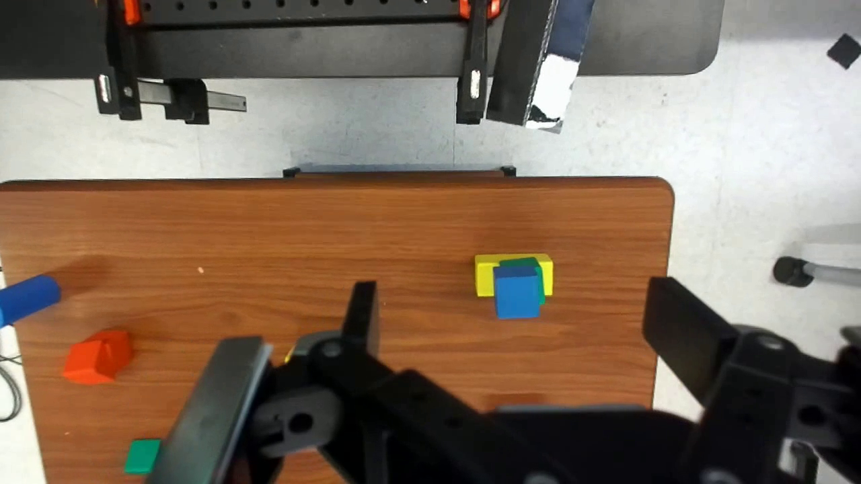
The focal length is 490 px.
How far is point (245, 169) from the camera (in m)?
1.172
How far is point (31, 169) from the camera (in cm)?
118.8
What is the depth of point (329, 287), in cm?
43.1
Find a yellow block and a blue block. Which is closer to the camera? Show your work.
Yellow block: pixel (485, 259), depth ≈ 40.9 cm
Blue block: pixel (515, 277), depth ≈ 35.6 cm
Compare the depths: 35.6 < 40.9
Answer: blue block
